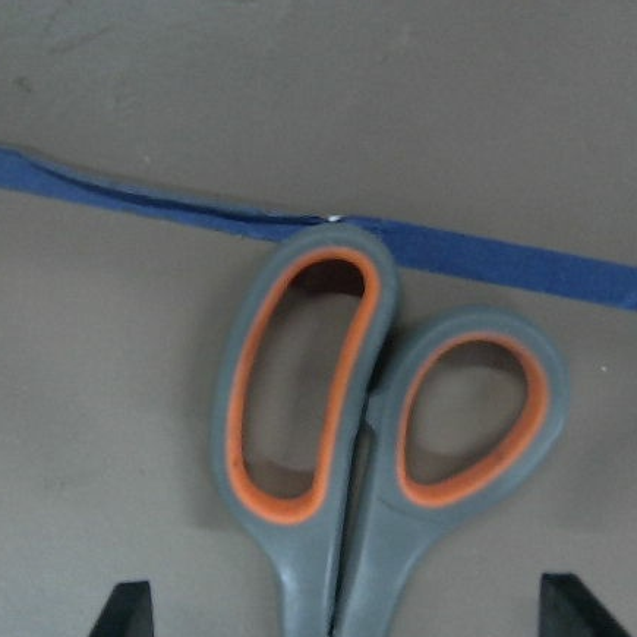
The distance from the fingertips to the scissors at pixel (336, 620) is 1 cm.
